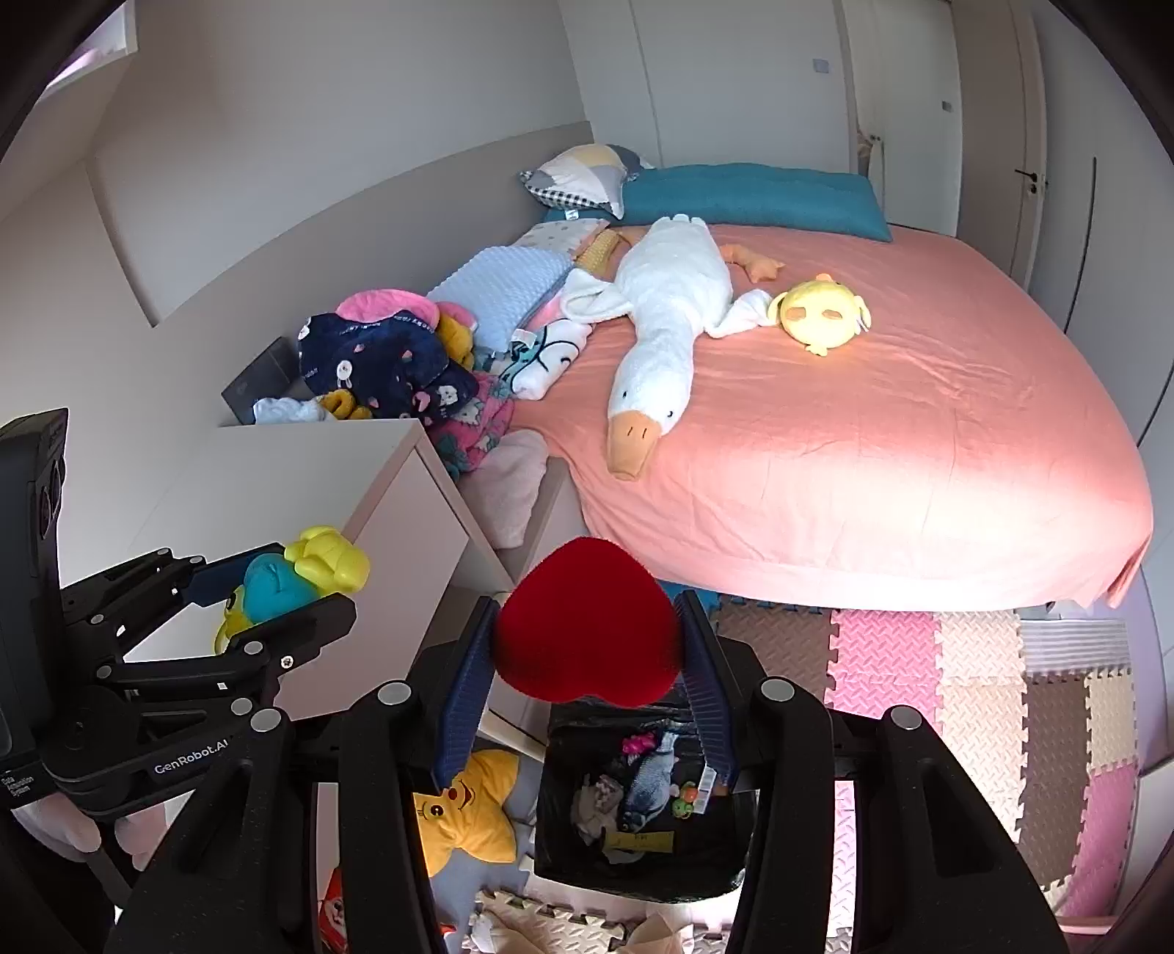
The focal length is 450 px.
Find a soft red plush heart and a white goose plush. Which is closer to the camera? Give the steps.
Soft red plush heart: pixel (588, 624), depth ≈ 10.6 cm
White goose plush: pixel (674, 289), depth ≈ 85.4 cm
Depths: 10.6 < 85.4
Closer to the camera: soft red plush heart
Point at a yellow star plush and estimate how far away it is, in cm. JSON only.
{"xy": [467, 816], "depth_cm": 70.1}
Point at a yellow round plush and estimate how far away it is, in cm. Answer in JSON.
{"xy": [821, 312], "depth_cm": 78.8}
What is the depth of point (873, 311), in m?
0.91
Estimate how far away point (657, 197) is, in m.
1.46
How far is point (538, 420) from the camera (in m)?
0.82
